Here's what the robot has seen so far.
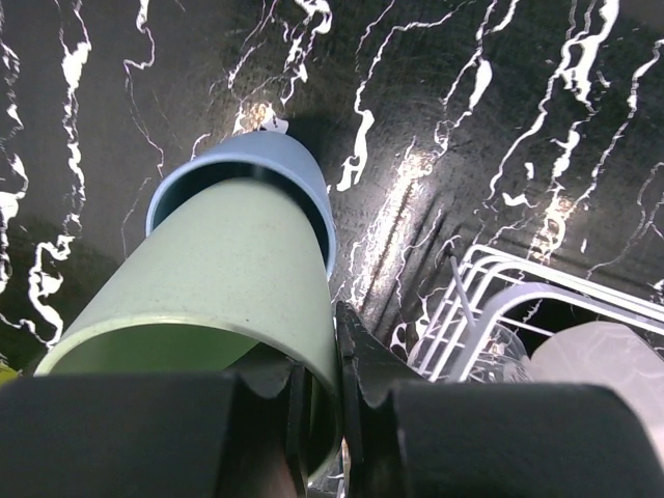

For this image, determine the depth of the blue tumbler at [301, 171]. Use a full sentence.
The z-distance from the camera to the blue tumbler at [301, 171] is 0.168 metres.
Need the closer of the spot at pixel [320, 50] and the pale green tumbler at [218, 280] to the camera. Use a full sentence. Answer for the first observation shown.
Comparing the spot at pixel [320, 50] and the pale green tumbler at [218, 280], the smaller distance from the camera belongs to the pale green tumbler at [218, 280].
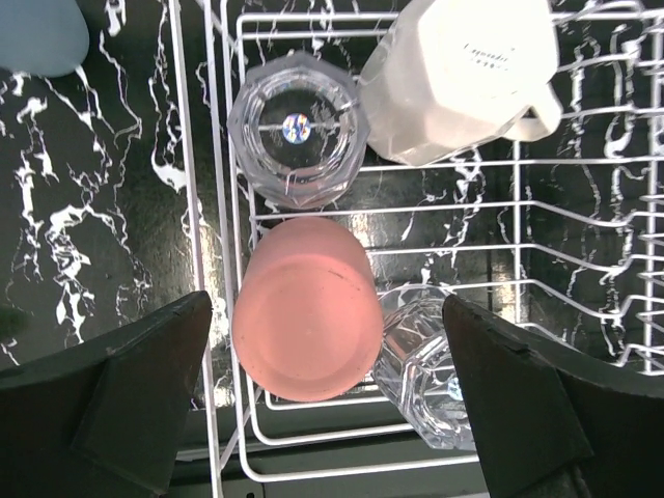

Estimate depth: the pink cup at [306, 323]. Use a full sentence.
The depth of the pink cup at [306, 323] is 0.158 metres.
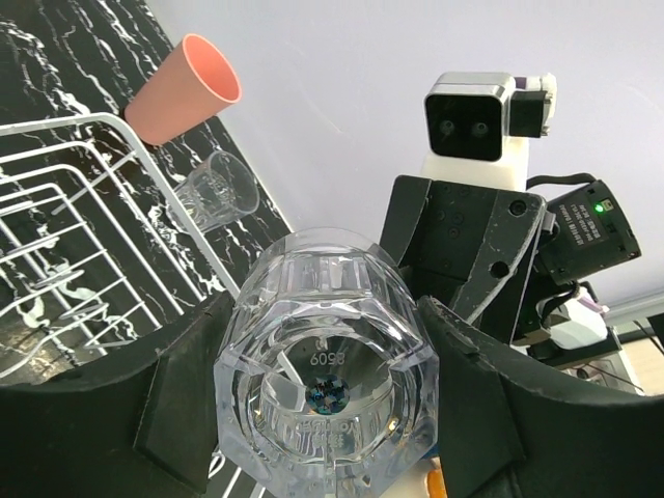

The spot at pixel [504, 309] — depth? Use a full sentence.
The distance from the camera to the spot at pixel [504, 309] is 0.203 metres.
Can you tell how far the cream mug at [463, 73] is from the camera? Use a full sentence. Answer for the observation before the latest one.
The camera's distance to the cream mug at [463, 73] comes out to 0.167 metres.
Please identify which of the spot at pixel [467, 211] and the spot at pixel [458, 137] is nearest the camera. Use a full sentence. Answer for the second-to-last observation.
Comparing how far the spot at pixel [467, 211] and the spot at pixel [458, 137] are from the camera, the nearer is the spot at pixel [458, 137].
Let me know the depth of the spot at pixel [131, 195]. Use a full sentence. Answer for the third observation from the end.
The z-distance from the camera to the spot at pixel [131, 195] is 0.268 metres.
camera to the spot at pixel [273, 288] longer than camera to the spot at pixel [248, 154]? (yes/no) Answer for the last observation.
no
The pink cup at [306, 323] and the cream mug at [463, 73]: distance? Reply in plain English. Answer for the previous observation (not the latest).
Straight-line distance, the pink cup at [306, 323] to the cream mug at [463, 73]: 0.121 metres.
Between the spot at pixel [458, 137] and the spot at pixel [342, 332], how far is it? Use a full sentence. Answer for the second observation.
In the real scene, the spot at pixel [342, 332] and the spot at pixel [458, 137] are separated by 0.107 metres, point to point.
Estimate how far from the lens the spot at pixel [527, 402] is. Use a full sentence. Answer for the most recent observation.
The distance between the lens and the spot at pixel [527, 402] is 0.064 metres.
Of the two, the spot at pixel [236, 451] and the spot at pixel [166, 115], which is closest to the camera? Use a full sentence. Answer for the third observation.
Looking at the spot at pixel [236, 451] and the spot at pixel [166, 115], what sits nearer the lens is the spot at pixel [236, 451].
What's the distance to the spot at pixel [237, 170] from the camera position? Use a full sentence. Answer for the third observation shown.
The camera depth at the spot at pixel [237, 170] is 0.504 metres.
